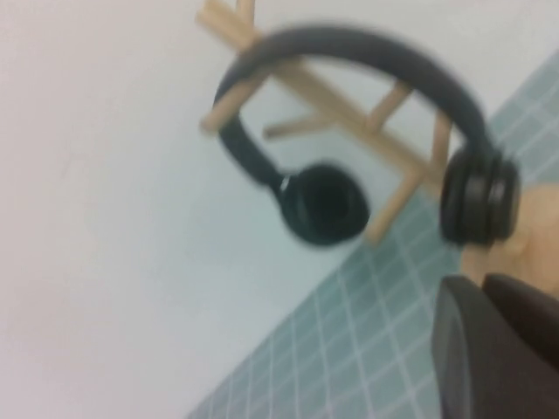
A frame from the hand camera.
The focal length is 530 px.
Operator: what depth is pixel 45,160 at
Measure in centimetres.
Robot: Approximately 59.8cm.
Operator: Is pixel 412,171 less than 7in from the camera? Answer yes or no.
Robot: no
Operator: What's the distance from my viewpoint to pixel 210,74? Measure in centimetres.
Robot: 56.2cm, roughly.
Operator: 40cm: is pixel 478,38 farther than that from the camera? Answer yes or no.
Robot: yes
